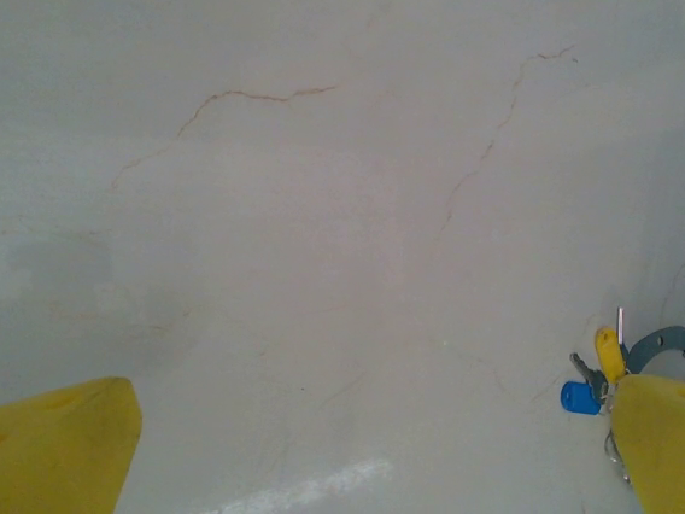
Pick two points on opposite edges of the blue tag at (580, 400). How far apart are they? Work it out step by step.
Physical size ≈ 2.3 cm
Opposite edges: (580, 383), (580, 413)
Apparent size = 413 - 383 = 30 px
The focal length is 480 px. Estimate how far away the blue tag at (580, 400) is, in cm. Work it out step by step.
Depth = focal length · physical size / apparent size = 480 · 2.3 / 30 = 36.8 cm
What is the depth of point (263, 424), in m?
0.233
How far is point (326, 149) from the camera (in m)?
0.260
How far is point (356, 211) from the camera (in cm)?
26.8
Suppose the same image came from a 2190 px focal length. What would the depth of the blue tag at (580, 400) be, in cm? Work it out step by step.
Depth = focal length · physical size / apparent size = 2190 · 2.3 / 30 = 167.9 cm
